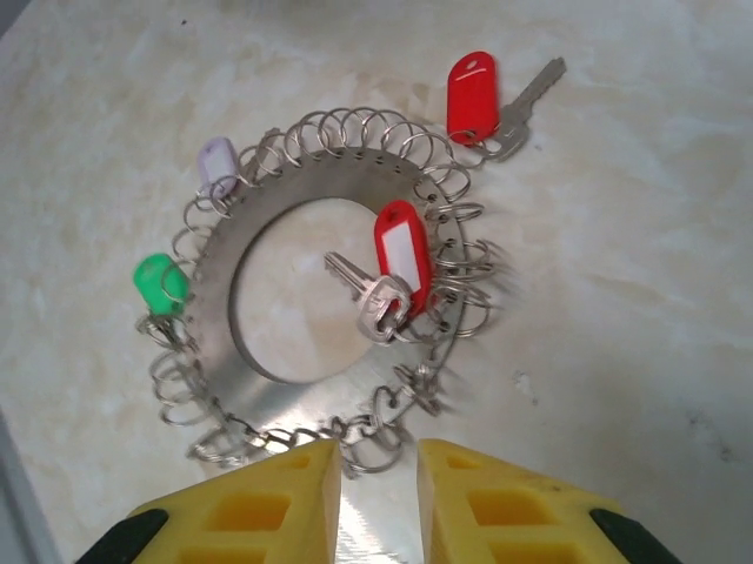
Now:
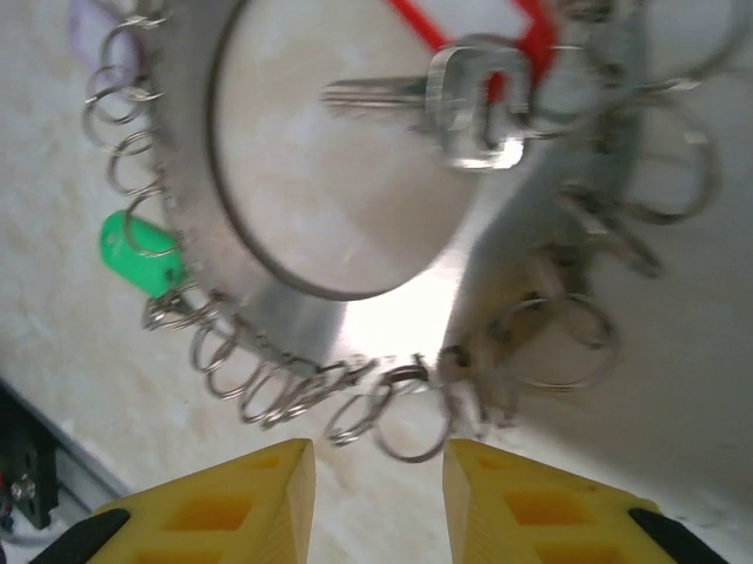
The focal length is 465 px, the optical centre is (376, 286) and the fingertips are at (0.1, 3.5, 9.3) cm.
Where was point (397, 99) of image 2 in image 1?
[355, 280]
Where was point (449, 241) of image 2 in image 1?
[355, 362]
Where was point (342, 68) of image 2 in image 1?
[341, 245]
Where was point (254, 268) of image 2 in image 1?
[227, 336]
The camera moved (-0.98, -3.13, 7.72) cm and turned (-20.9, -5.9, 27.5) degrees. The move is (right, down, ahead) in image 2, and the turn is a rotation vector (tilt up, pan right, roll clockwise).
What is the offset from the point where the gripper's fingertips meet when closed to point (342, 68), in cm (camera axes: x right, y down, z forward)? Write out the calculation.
Same point in image 1: (341, 245)
Lens distortion: small, but the point shifts too little to triangulate reliably
Depth by eye ≈ 11.4 cm
Right of the camera = (x - centre x) × depth / focal length = (342 - 376) × 11.4 / 465 = -0.8 cm
Down from the camera = (y - centre y) × depth / focal length = (68 - 286) × 11.4 / 465 = -5.3 cm
From the fingertips = (right, down, depth) - fingertips = (-0.8, -5.3, 11.4) - (0.1, 3.5, 9.3) = (-0.9, -8.8, 2.1) cm
Between the fingers? no
